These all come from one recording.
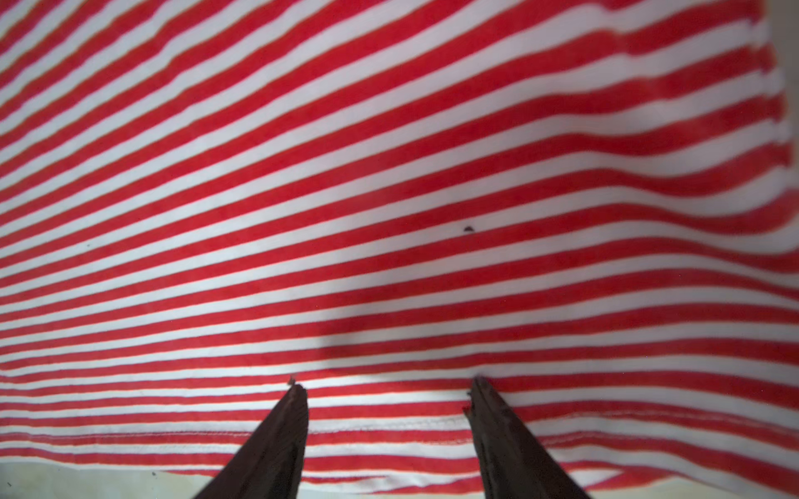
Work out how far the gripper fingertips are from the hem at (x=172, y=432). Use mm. 138
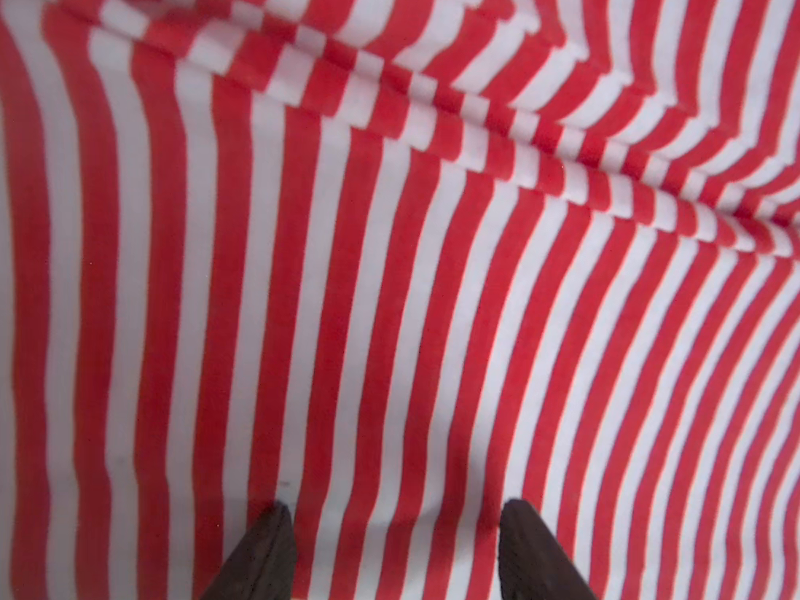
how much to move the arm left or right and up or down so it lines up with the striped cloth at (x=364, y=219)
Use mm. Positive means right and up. [-4, 57]
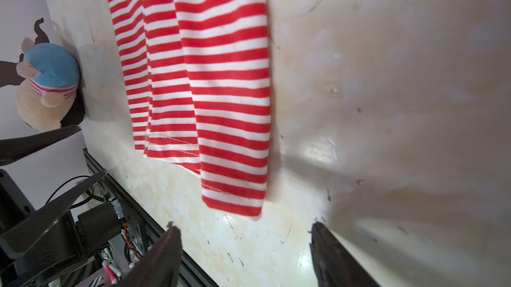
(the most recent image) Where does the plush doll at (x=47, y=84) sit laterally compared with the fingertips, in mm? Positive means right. -357
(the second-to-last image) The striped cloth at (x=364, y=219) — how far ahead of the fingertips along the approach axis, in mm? 15
